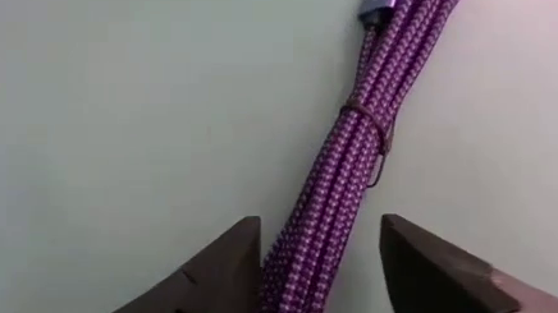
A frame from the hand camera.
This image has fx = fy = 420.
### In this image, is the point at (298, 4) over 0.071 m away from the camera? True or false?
true

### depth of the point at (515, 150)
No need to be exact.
Estimated at 0.12 m.

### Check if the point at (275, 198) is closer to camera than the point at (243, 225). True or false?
false

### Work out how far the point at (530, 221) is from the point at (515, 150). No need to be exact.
My estimate is 0.02 m.

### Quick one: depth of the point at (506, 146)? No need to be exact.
It's about 0.13 m away.

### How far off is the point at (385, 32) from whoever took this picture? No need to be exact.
Looks like 0.12 m.

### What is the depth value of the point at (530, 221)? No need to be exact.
Looks like 0.12 m.

